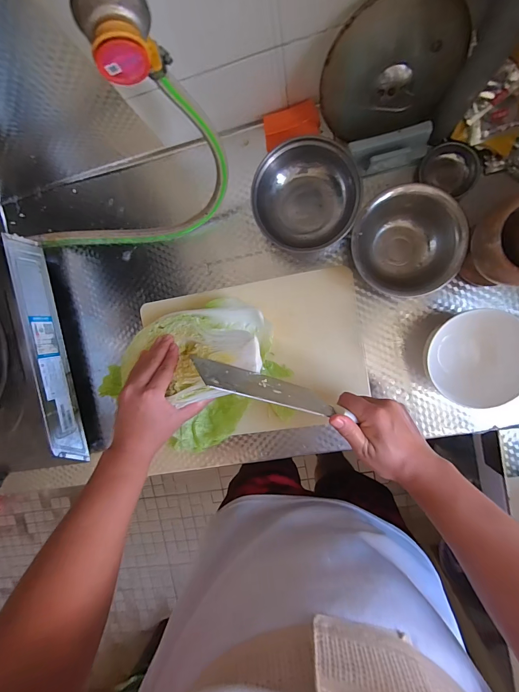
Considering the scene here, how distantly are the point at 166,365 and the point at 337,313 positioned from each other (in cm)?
26.5

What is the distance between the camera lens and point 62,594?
29.6 cm

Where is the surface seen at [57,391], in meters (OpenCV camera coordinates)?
(-0.317, 0.071, 0.512)

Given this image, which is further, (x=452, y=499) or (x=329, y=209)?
(x=329, y=209)

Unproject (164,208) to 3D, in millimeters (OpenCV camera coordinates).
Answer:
(-155, -223, 532)

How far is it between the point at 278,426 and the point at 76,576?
0.308 m

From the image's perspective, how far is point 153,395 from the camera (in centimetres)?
41.6

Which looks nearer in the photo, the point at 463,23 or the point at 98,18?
the point at 98,18

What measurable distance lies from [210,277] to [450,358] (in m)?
0.379

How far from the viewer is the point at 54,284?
551mm

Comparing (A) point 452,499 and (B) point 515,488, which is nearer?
(A) point 452,499

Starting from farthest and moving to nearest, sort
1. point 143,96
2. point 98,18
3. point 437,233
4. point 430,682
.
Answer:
1. point 437,233
2. point 143,96
3. point 430,682
4. point 98,18

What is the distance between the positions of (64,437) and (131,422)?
18.5 centimetres

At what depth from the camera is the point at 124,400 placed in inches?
16.33

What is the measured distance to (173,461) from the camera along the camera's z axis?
2.449 ft

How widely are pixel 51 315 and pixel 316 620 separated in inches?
21.27

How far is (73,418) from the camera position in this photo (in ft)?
1.761

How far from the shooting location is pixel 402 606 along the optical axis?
0.293 metres

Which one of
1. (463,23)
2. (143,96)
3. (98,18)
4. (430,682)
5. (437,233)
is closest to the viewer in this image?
(98,18)

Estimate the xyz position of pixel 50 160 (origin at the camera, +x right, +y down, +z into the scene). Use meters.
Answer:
(-0.375, -0.332, 0.587)

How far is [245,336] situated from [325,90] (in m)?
0.318

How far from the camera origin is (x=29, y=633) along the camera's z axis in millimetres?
269

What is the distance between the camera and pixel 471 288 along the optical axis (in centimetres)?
47.1
